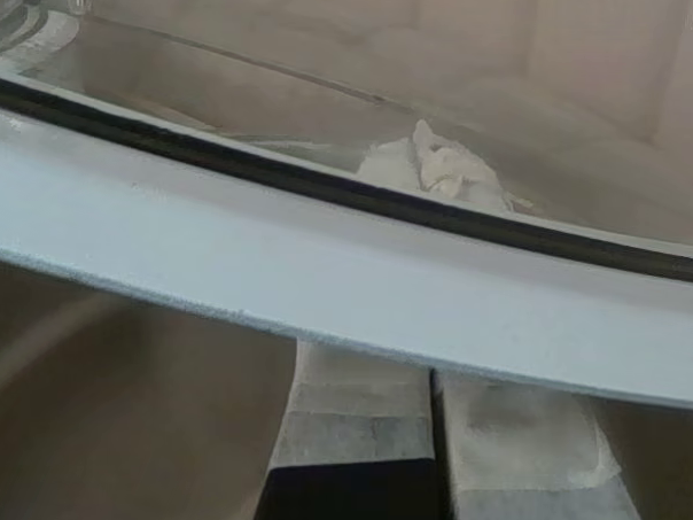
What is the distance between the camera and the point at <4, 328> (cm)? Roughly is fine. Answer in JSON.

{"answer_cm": 34}

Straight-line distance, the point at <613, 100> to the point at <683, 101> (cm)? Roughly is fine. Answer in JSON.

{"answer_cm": 3}

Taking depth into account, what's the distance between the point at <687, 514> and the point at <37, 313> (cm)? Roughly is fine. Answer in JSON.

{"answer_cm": 28}

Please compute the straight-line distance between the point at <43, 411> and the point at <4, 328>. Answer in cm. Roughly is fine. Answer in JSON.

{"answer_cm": 4}

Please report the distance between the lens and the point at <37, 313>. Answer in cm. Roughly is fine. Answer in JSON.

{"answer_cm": 35}

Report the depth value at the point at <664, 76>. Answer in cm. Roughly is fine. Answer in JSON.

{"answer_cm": 34}

